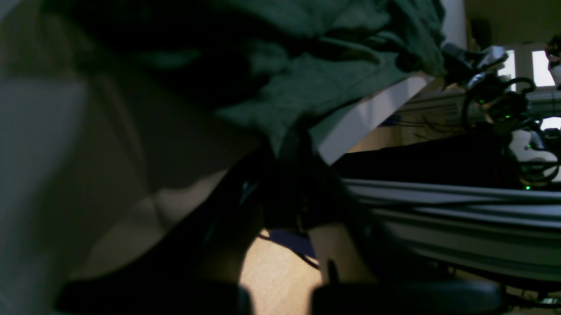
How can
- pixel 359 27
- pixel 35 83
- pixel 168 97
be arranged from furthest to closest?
pixel 359 27, pixel 168 97, pixel 35 83

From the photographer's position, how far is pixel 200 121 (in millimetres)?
116

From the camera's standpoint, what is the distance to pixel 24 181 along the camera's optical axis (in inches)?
2.95

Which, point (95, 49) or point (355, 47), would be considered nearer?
point (95, 49)

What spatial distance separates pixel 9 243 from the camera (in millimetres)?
73

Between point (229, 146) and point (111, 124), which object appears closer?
point (111, 124)

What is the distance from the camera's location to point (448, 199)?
256 millimetres

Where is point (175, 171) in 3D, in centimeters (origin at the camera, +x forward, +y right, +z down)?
(11.0, -5.1, 0.5)

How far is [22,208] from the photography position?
2.95 inches

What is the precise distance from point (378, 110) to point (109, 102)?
259mm

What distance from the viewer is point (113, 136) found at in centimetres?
9.2

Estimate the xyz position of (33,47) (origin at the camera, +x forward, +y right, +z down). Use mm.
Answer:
(74, -81, -36)

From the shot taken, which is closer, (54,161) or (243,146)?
(54,161)

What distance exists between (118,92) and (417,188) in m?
0.303

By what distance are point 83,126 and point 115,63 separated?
27 millimetres

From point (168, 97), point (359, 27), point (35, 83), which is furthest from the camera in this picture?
point (359, 27)

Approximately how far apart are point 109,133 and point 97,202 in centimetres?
2.7

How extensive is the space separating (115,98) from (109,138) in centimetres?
1.6

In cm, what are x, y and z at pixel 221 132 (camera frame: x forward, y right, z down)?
(12.4, -3.3, -1.4)

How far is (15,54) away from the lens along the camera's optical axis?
2.82 inches

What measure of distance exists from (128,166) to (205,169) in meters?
0.034

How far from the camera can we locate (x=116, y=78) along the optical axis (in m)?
0.092

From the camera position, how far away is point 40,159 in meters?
0.077
